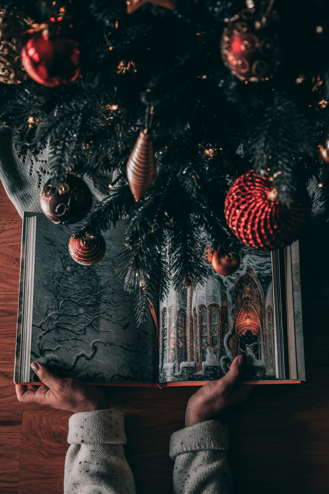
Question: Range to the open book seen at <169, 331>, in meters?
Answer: I'd estimate 0.864 meters.

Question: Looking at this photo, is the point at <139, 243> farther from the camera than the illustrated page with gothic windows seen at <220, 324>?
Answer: Nope

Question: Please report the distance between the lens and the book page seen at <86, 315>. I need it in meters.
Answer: I'd say 0.874 meters.

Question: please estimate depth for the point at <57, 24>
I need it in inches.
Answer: Roughly 18.7 inches.

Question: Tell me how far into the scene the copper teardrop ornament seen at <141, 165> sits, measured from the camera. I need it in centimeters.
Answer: I'd say 50.3 centimeters.

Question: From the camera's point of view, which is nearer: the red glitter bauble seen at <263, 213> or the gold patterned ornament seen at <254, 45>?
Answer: I'd say the gold patterned ornament.

